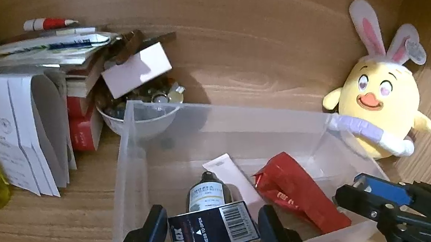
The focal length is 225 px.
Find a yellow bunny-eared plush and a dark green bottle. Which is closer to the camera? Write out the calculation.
Yellow bunny-eared plush: at (379, 100), depth ≈ 27.4 cm
Dark green bottle: at (208, 196), depth ≈ 16.6 cm
Comparison: 16.6 < 27.4
Answer: dark green bottle
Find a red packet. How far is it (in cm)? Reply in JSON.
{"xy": [298, 196], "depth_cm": 22.6}
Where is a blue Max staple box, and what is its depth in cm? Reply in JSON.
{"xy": [214, 236], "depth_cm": 11.6}
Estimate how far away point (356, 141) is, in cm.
23.3
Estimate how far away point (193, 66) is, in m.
0.308
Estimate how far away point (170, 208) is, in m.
0.214
